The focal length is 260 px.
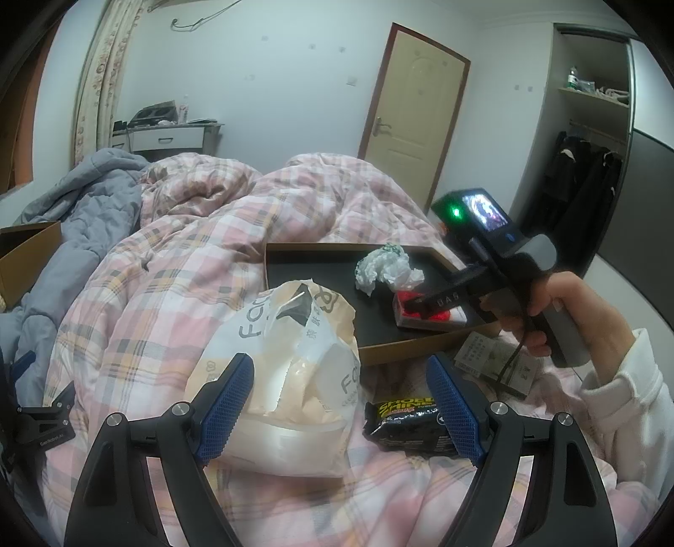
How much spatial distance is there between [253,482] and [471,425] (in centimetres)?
13.3

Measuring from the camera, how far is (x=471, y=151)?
5.857 feet

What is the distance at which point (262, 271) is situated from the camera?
1.091 ft

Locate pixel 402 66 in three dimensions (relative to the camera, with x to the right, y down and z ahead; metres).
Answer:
(0.521, -1.805, 1.521)

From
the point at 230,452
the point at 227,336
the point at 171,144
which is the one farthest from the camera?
the point at 171,144

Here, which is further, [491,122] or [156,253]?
[491,122]

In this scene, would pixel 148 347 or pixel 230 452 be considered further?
pixel 148 347

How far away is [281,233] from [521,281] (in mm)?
351

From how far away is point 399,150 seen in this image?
2.002 metres

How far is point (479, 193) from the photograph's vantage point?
20.1 centimetres

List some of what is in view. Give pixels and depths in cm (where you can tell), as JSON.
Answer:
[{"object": "open cardboard box", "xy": [25, 257]}, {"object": "printed paper box", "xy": [485, 354], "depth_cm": 25.2}, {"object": "black snack packet", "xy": [405, 425], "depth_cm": 17.4}, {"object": "shallow cardboard tray", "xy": [337, 248], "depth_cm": 42.2}, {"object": "red packet", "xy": [440, 317]}]

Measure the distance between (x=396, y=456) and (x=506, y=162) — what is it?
202.3 cm

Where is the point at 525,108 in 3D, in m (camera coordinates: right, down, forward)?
(1.332, -1.275, 1.170)

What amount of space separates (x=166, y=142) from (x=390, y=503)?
193.2 centimetres

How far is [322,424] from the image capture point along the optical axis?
0.381 ft

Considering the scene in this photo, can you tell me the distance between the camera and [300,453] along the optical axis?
0.111 meters

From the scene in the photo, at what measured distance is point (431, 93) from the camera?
5.568 ft

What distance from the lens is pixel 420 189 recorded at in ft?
7.424
